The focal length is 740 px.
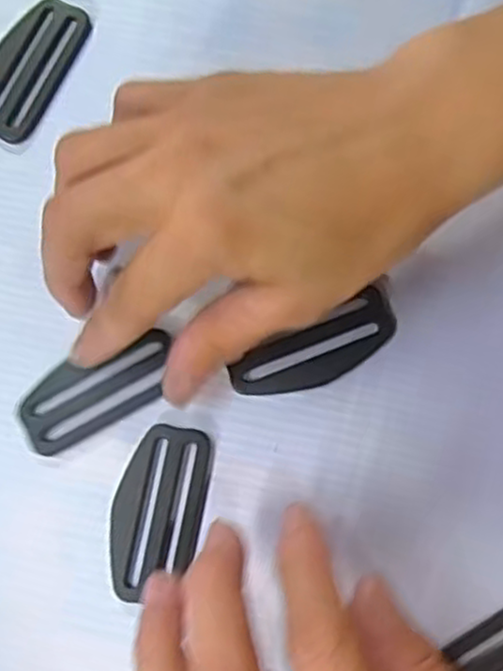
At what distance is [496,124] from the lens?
7.86 inches

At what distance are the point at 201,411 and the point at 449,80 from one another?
0.13 metres

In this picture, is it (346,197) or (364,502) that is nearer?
(346,197)

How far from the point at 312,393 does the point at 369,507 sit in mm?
43

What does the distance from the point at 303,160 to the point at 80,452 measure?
0.13 meters

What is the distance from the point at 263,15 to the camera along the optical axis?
11.38 inches

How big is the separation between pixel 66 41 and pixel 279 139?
13.4cm

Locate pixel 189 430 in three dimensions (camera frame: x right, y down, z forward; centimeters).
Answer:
(-2.1, 3.3, 25.3)

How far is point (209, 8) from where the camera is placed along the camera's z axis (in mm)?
291

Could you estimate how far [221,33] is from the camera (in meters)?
0.29

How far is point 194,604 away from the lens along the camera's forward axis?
0.583ft

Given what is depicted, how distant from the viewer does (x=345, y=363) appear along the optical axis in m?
0.26

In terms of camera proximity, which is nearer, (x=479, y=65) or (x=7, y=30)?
(x=479, y=65)

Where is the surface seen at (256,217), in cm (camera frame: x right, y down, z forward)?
(0.2, -3.1, 19.7)

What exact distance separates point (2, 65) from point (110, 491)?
168mm

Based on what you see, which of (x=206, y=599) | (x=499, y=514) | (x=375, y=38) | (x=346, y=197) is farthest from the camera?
(x=375, y=38)

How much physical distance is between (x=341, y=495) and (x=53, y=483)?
0.323 feet

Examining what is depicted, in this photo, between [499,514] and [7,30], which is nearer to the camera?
[499,514]

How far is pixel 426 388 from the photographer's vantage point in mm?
252

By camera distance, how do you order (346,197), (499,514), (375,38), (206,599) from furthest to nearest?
1. (375,38)
2. (499,514)
3. (346,197)
4. (206,599)

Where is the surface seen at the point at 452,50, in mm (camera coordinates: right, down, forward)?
(57, -81, 211)

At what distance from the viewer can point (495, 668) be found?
224 millimetres

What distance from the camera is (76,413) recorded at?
25.8cm
